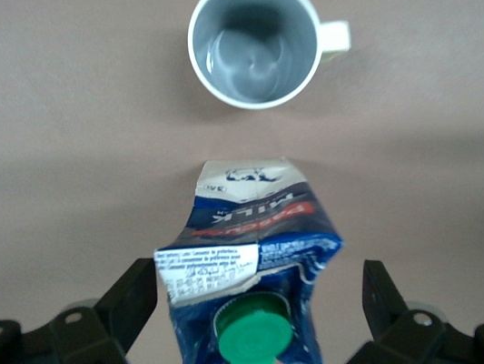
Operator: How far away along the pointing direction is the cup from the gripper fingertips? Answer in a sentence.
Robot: The remaining forward travel before the fingers are even with the cup is 15 cm.
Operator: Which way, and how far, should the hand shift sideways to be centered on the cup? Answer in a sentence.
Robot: Taken left-right from the claw, the cup is located 1 cm to the left.
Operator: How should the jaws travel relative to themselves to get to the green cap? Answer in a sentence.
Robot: The TCP reaches the green cap after a tool-frame translation of 0 cm to the left, 0 cm down and 3 cm back.
